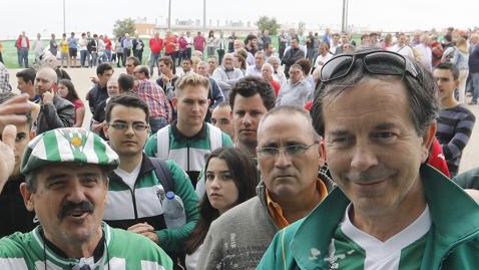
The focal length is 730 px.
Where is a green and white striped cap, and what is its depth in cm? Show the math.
Position in the image: (67, 151)
Edges: (24, 152), (112, 149)
Span in the image = sqrt((112 - 24)**2 + (152 - 149)**2) = 88 px
True span ~ 19.8 cm
Depth = focal length * true span / span in the image = 730 * 19.8 / 88 = 164.2 cm
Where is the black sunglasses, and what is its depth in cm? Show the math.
Position in the image: (367, 63)
Edges: (320, 70), (416, 63)
Span in the image = sqrt((416 - 320)**2 + (70 - 63)**2) = 96 px
True span ~ 14.6 cm
Depth = focal length * true span / span in the image = 730 * 14.6 / 96 = 111.0 cm
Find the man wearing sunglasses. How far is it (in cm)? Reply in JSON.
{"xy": [427, 248], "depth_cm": 116.4}
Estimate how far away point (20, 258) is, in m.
1.683
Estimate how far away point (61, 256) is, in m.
1.660
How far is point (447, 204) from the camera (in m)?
1.173
